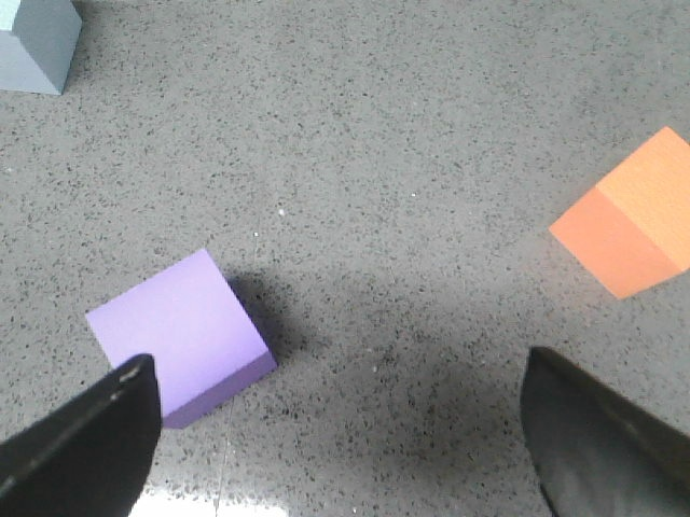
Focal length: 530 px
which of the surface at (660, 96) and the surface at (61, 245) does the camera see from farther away The surface at (660, 96), by depth.
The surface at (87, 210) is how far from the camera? That's 320 mm.
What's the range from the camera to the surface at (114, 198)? Depth: 324 mm.
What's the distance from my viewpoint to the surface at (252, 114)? It's roughly 349 mm from the lens.
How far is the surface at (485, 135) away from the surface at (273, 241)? approx 158 mm
